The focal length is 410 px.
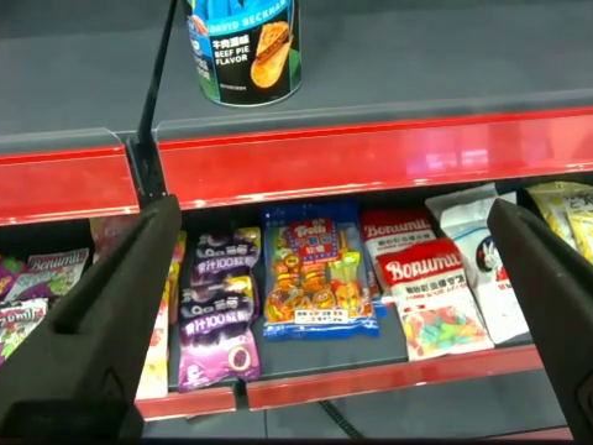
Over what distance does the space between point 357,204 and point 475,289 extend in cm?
23.9

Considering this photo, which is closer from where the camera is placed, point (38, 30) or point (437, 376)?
point (38, 30)

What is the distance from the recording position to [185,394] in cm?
53.2

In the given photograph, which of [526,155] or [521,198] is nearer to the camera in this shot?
[526,155]

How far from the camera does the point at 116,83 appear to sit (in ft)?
0.883

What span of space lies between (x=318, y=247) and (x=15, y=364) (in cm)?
56.6

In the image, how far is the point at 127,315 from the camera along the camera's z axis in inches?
3.55

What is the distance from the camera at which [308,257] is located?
24.40 inches

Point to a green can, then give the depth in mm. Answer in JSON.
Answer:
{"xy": [242, 50], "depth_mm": 217}

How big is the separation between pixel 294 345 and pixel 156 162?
0.390 metres

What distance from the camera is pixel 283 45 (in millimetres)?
225

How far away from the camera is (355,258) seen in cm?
62.2

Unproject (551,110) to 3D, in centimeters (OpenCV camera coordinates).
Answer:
(15.1, -6.6, 23.6)

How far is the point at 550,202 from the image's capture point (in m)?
0.709

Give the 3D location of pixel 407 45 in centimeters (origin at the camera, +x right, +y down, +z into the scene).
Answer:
(8.0, -12.8, 29.1)

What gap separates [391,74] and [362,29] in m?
0.071

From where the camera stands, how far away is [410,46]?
290mm

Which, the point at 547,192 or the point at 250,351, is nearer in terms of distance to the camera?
the point at 250,351
